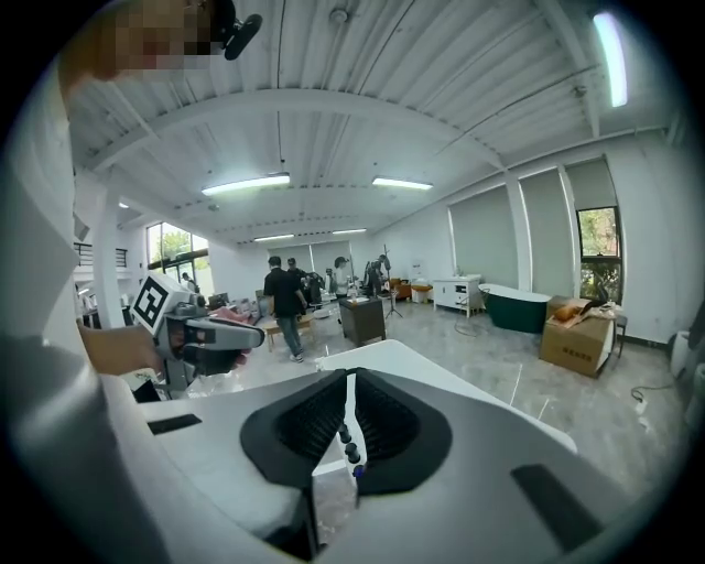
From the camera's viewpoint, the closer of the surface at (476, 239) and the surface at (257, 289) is the surface at (476, 239).
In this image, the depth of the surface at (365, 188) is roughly 3.01 m.
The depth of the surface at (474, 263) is 3.17 m.
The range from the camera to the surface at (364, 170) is 2.36 m.
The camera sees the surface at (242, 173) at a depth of 1.77 m.
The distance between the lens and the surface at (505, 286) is 2.54 m.
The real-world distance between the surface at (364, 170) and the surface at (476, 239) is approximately 2.69 m.
